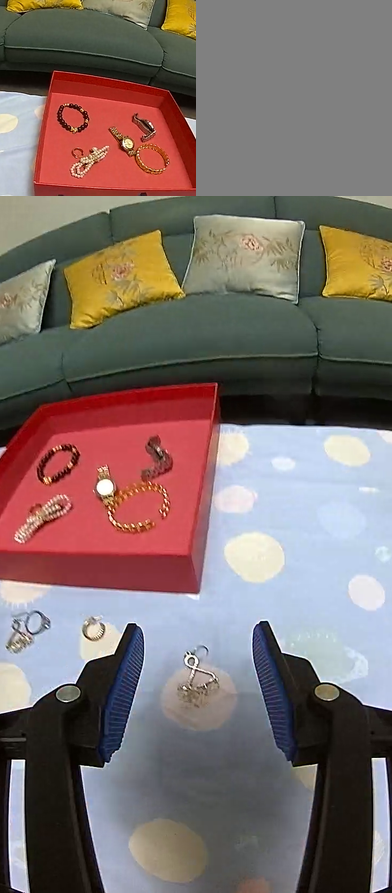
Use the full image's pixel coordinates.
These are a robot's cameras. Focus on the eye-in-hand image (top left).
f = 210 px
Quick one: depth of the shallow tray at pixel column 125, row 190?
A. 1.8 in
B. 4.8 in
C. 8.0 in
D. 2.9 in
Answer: C
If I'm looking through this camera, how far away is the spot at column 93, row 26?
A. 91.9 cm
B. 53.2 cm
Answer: A
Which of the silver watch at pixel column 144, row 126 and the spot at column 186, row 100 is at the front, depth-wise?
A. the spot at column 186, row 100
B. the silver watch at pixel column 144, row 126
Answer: B
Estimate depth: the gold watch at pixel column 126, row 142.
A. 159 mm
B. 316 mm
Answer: B
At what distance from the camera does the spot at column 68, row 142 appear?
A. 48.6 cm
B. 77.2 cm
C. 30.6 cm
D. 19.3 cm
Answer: C
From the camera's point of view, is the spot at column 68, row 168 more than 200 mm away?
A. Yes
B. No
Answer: A
